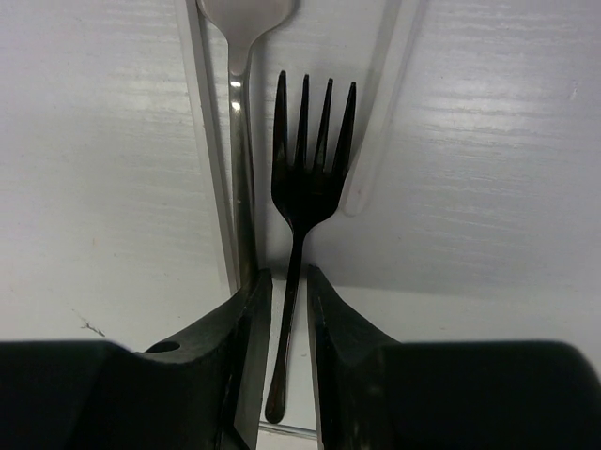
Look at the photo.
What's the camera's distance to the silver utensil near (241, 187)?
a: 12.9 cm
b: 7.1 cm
a
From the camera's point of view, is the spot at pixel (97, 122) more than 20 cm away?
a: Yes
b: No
b
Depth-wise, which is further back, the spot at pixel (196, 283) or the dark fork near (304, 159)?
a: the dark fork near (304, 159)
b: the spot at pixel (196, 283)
b
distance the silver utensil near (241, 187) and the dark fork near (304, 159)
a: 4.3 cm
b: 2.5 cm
b
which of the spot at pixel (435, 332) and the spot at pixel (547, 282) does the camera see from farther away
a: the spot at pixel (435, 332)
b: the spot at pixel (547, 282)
a
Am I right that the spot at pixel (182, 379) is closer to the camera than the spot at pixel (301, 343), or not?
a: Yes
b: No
a
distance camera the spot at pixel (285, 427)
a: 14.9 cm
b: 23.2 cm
b
